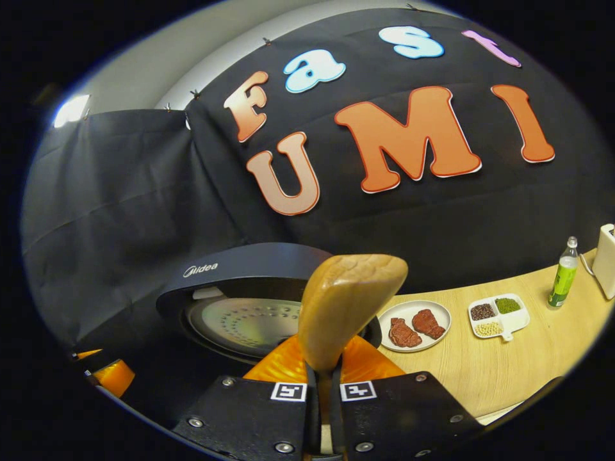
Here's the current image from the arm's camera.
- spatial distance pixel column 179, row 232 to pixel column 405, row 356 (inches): 42.1
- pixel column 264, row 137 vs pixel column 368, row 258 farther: pixel column 264, row 137
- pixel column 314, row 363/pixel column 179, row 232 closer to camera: pixel column 314, row 363
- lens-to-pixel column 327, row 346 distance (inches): 3.1
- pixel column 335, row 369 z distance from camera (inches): 3.2
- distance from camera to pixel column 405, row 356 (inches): 13.7
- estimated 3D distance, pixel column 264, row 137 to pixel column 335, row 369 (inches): 30.4
